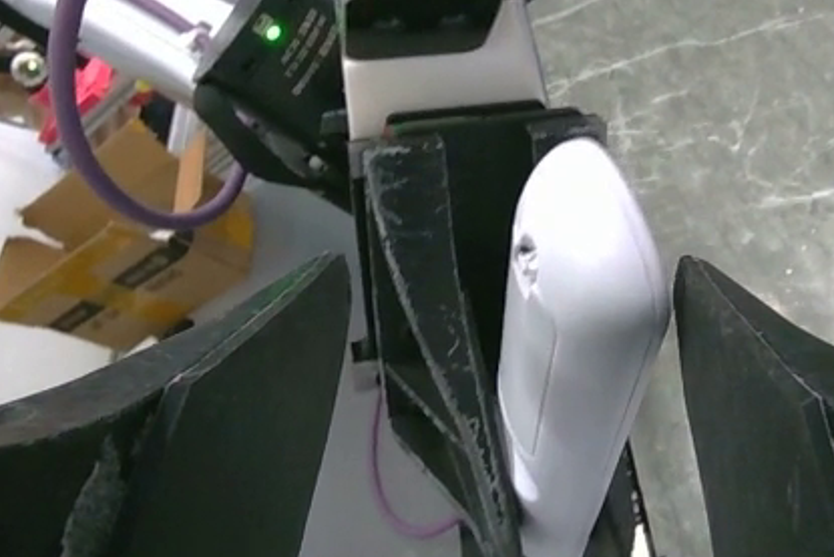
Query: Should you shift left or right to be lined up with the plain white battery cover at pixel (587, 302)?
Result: Right.
